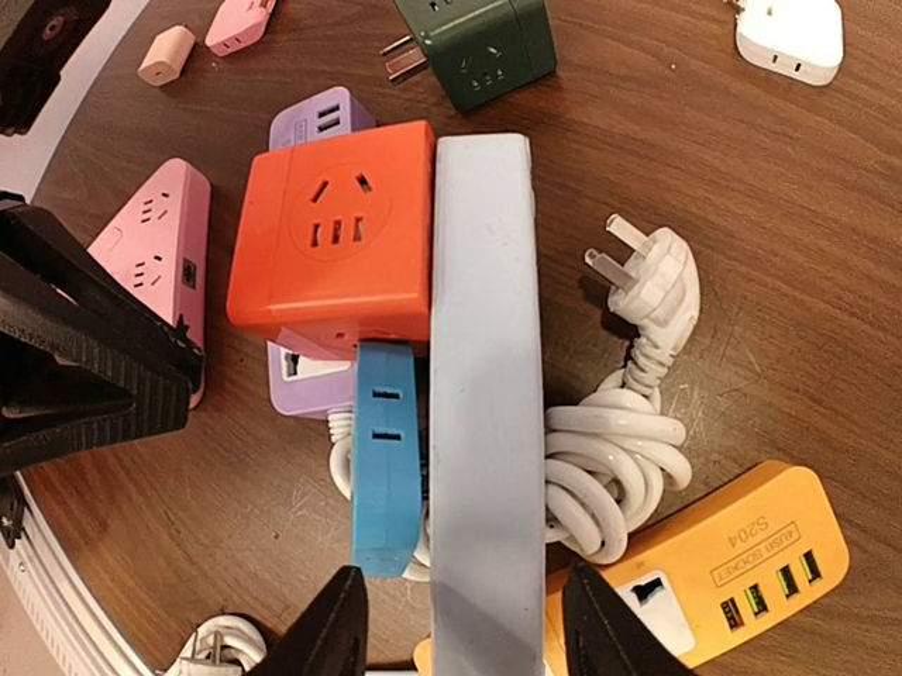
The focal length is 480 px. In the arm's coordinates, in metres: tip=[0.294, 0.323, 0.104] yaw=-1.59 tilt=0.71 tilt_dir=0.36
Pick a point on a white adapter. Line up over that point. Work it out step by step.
White adapter: pixel (791, 38)
Where the gripper would land: (476, 580)
Offset right in the image ≈ 0.149 m
Offset up in the image ≈ 0.208 m
Image right, in the arm's axes = (cos(yaw), sin(yaw)) = (cos(-1.59), sin(-1.59)) = (-0.019, -1.000)
Image up, in the arm's axes = (-sin(yaw), cos(yaw)) = (1.000, -0.019)
Move = offset right × image right + offset up × image up = 0.149 × (-0.019, -1.000) + 0.208 × (1.000, -0.019) = (0.205, -0.153) m
Goal = tip + move = (0.294, 0.323) + (0.205, -0.153) = (0.499, 0.170) m
Length of the move = √(0.205² + (-0.153)²) = 0.256 m
Lined up before the move (within 0.02 m)? 0.256 ≥ 0.02, so no
